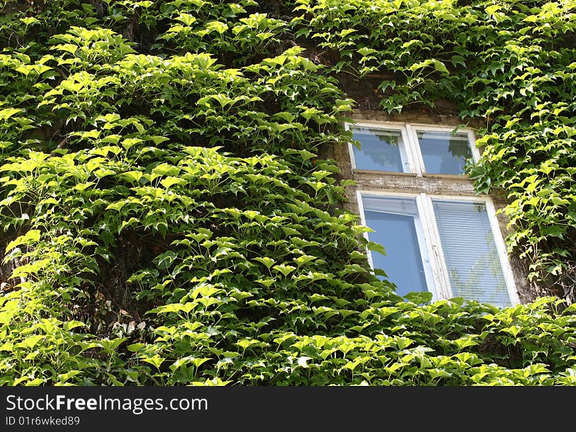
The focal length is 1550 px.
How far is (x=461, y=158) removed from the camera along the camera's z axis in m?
11.9

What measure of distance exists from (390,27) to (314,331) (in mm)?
3860

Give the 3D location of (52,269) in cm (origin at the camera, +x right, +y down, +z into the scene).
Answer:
(-138, 32, 909)

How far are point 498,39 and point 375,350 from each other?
14.9ft

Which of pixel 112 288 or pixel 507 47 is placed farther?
pixel 507 47

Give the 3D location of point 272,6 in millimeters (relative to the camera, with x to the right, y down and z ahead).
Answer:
(-127, -1719, 12719)

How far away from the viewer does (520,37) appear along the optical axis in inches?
496

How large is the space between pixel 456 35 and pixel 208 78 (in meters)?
2.60

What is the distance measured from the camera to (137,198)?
9.62 m

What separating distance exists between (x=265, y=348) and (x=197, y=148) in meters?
1.66

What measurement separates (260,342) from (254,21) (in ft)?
12.1

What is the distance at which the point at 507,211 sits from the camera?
11180 millimetres

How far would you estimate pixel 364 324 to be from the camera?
372 inches

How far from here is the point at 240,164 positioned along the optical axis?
1030 cm

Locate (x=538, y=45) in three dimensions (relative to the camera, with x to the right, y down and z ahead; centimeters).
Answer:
(207, -141, 1279)

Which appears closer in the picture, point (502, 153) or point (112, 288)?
point (112, 288)

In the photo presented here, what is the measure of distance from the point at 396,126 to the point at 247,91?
153cm

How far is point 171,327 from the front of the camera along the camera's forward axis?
29.1 feet

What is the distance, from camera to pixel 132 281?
9492mm

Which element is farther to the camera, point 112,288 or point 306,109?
point 306,109

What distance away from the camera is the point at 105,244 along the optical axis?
9539 mm
